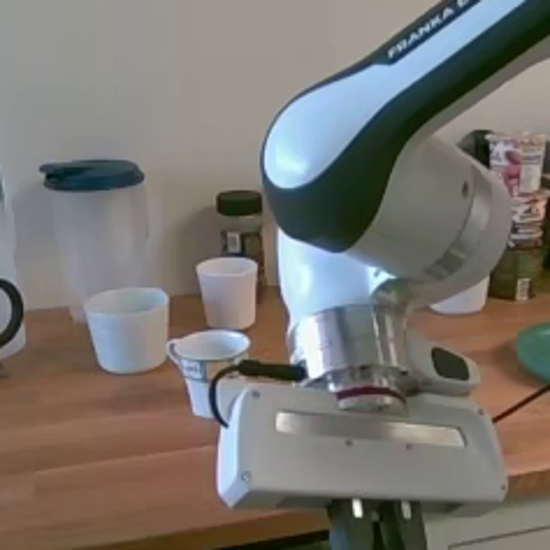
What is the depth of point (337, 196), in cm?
52.3
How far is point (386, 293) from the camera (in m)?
0.627
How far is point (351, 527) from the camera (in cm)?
57.6
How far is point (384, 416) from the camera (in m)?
0.618
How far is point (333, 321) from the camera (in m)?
0.613
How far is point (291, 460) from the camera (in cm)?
56.6
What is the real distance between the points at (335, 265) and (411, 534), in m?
0.189
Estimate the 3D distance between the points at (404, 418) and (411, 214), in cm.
14.4
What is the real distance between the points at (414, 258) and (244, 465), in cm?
16.6
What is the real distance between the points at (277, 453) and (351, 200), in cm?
15.9
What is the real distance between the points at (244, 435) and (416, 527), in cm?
12.7
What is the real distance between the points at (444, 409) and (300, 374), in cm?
10.3
